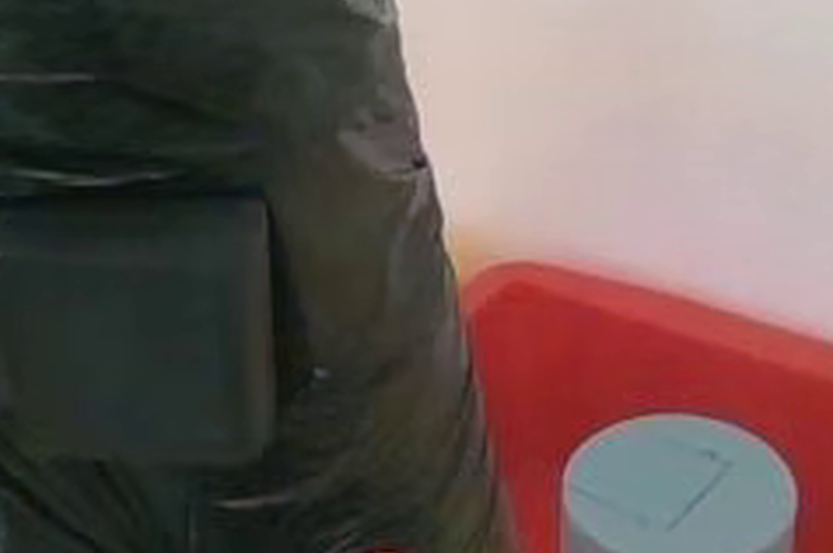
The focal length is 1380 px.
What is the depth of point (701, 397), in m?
0.375
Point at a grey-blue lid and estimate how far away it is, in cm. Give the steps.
Pixel: (680, 505)
Endpoints: (565, 523), (792, 523)
Span in the image = 792 - 565 = 227 px
True span ~ 4.7 cm
Distance = focal length * true span / span in the image = 1380 * 4.7 / 227 = 28.6 cm
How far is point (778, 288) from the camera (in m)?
0.380
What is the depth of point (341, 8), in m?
0.099
